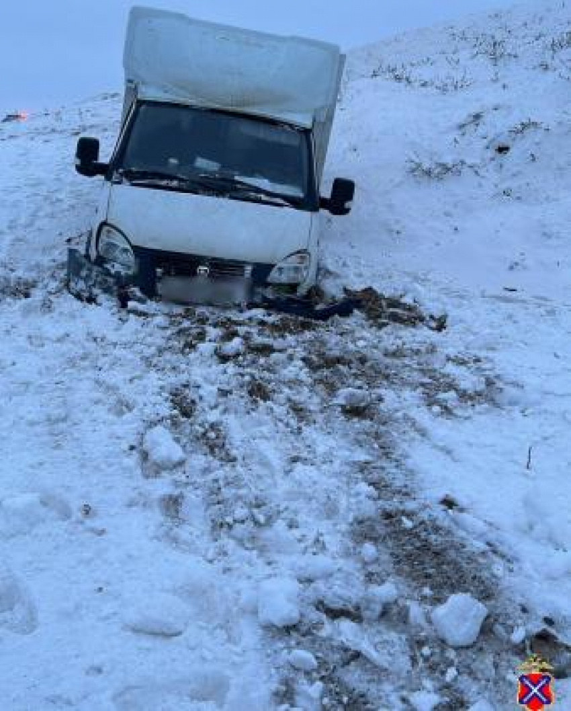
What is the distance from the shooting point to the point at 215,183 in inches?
299

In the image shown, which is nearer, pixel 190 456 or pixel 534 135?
pixel 190 456

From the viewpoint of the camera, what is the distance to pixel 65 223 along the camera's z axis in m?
10.2

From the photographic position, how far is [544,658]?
11.5ft

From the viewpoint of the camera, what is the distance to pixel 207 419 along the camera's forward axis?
5.42 metres

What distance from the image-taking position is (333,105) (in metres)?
9.17

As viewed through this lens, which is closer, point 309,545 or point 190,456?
point 309,545

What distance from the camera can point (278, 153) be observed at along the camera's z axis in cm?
833

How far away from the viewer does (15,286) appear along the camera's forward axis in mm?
7977

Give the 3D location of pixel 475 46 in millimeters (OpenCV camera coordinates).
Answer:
(4500, -7328, 18875)

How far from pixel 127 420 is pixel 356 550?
6.25 feet

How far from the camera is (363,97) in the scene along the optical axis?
15.8 meters

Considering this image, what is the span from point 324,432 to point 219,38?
526 centimetres

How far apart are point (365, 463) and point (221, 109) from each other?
488cm

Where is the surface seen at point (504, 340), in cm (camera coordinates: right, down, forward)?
(200, -14, 729)

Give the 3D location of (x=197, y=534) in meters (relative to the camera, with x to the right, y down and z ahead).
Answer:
(-0.46, 0.95, 4.22)

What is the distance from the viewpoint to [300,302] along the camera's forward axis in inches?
292

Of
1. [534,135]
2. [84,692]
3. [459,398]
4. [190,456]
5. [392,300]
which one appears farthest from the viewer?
[534,135]

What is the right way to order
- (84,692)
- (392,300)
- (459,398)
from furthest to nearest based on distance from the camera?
(392,300) → (459,398) → (84,692)

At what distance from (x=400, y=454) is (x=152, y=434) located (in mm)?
1609

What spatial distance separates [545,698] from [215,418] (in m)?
2.82

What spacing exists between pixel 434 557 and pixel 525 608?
1.78ft

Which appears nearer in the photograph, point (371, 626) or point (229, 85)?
point (371, 626)
